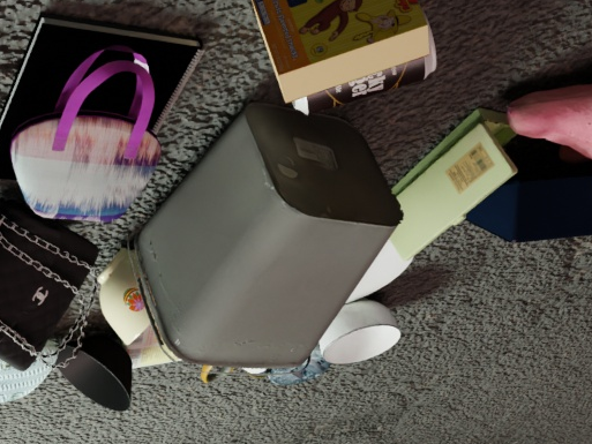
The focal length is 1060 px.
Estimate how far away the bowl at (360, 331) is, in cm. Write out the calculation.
Edge pixels: (323, 334), (401, 334)
Real size ≈ 10.8 cm
Size in the image = 401 - 323 = 78 px
Depth = focal length × real size / size in the image = 1060 × 10.8 / 78 = 146.8 cm
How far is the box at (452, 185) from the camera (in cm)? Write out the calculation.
Edge pixels: (389, 240), (513, 132)
Real size ≈ 18.5 cm
Size in the image = √((513 - 389)² + (240 - 132)²) = 164 px
Depth = focal length × real size / size in the image = 1060 × 18.5 / 164 = 119.6 cm
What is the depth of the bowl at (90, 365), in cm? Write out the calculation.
Edge pixels: (108, 329), (108, 409)
Real size ≈ 10.2 cm
Size in the image = 409 - 329 = 80 px
Depth = focal length × real size / size in the image = 1060 × 10.2 / 80 = 135.2 cm
